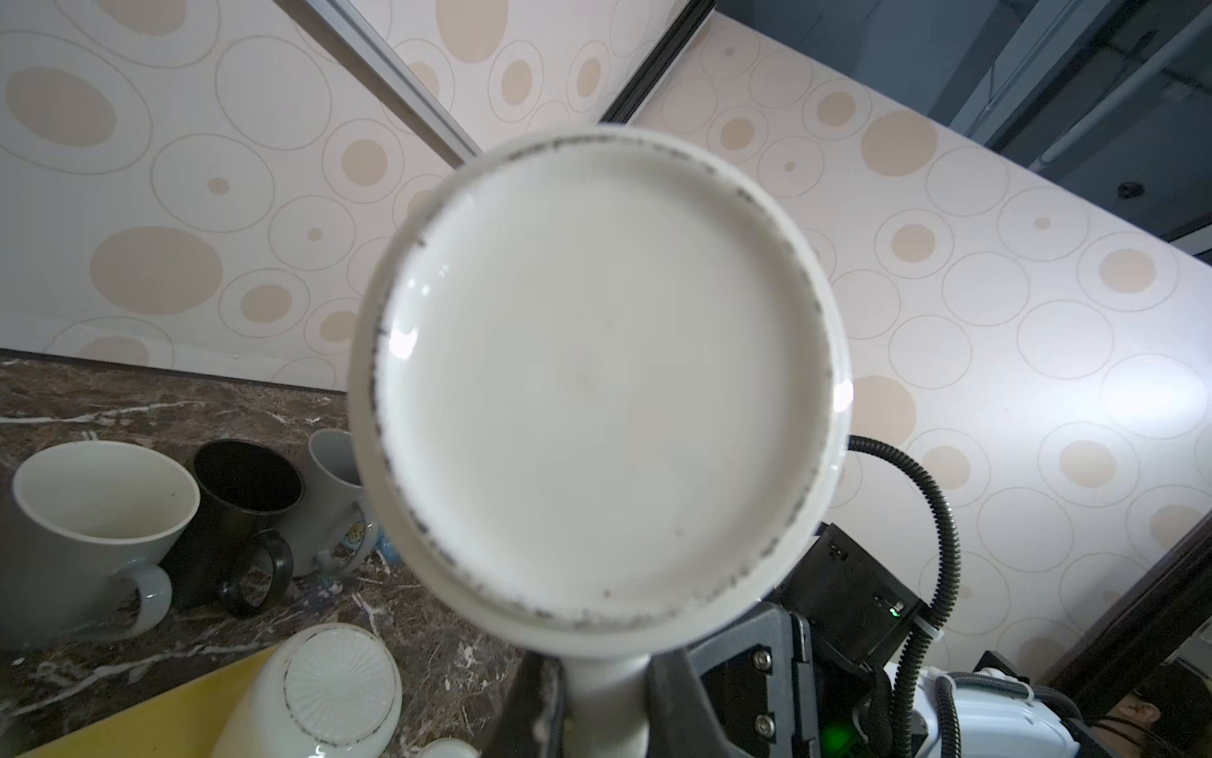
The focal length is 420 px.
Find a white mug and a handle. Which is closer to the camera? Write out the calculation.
White mug: pixel (603, 390), depth ≈ 6.1 cm
Handle: pixel (267, 541), depth ≈ 33.6 cm
Depths: 6.1 < 33.6
Closer to the camera: white mug
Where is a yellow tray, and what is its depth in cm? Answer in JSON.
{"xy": [174, 724], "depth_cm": 27.6}
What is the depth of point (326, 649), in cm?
29.0
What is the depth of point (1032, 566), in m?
0.57
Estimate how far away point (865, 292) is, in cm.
66.1
